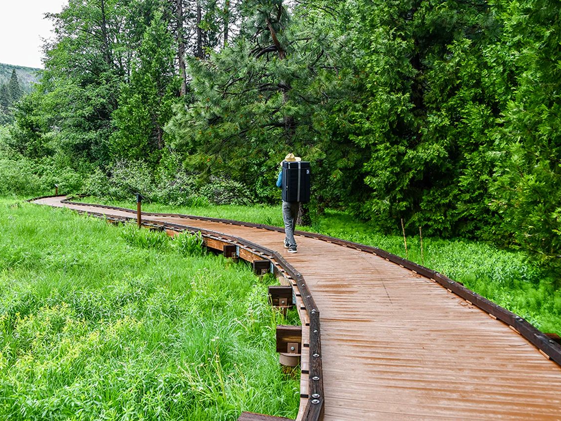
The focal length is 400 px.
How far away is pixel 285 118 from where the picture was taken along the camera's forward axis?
531 inches

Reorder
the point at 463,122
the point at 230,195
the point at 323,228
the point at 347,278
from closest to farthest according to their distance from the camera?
1. the point at 347,278
2. the point at 463,122
3. the point at 323,228
4. the point at 230,195

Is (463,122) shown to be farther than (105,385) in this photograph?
Yes

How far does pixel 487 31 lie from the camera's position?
11619 mm

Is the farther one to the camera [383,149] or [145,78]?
[145,78]

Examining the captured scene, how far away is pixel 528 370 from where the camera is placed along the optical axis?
11.9 ft

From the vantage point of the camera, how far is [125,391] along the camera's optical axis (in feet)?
12.2

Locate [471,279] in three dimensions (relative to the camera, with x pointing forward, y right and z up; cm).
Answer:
(808, 385, -140)

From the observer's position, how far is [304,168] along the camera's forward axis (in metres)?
8.04

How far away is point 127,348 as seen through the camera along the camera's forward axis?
4.68 metres

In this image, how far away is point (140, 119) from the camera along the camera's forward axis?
25.1 m

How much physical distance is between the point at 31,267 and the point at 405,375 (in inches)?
315

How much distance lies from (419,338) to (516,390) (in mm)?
1118

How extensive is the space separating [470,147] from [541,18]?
457 cm

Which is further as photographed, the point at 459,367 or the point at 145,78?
the point at 145,78

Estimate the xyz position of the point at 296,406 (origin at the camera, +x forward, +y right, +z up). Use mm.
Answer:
(3619, 147, -1785)

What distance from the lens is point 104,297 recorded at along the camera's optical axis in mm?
6426

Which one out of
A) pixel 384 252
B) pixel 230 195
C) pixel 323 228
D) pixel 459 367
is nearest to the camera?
pixel 459 367

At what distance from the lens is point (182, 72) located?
92.6 feet

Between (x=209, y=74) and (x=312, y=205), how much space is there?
5918 millimetres

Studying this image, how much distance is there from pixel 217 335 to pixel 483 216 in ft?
32.1

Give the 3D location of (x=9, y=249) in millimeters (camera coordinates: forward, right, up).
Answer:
(9043, -6269, -894)

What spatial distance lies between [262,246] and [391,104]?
20.1 ft
